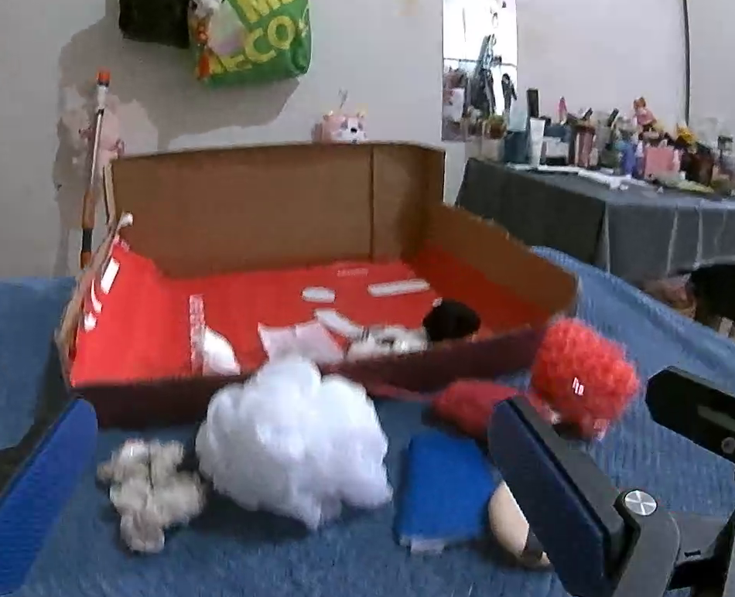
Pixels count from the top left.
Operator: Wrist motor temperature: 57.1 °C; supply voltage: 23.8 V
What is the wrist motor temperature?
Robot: 57.1 °C
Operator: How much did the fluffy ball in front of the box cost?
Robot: The photo can't show its price.
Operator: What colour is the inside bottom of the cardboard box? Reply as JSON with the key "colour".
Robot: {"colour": "red"}
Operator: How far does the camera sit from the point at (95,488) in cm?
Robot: approx. 20.4 centimeters
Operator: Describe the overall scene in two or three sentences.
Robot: An open, shallow cardboard box sits on a blue cloth, with several soft items inside it and in front of it. Gripper jaws reach in from the left and right edges of the view. Behind them are a pale wall with hanging bags and a cloth-covered table crowded with small items.
